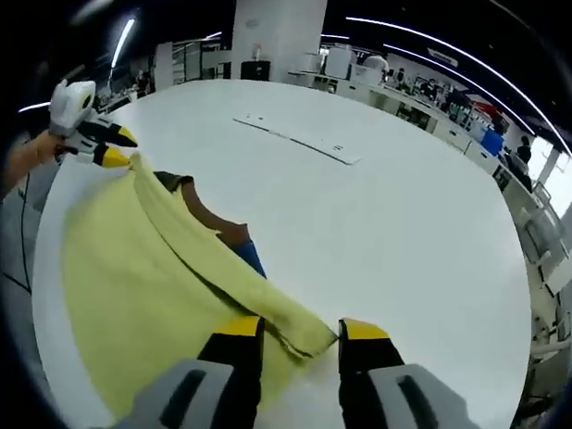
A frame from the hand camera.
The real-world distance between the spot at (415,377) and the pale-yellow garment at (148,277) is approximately 190 millimeters.
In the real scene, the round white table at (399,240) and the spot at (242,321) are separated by 180 millimeters, point to point.
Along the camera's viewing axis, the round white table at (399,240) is 189 millimeters out.
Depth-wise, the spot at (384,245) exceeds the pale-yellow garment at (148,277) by 51 millimeters.
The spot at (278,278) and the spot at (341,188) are 149 millimeters apart.
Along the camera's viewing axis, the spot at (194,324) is 113 millimeters out.
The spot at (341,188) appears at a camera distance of 245 millimeters.
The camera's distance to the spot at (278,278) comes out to 152 millimeters.
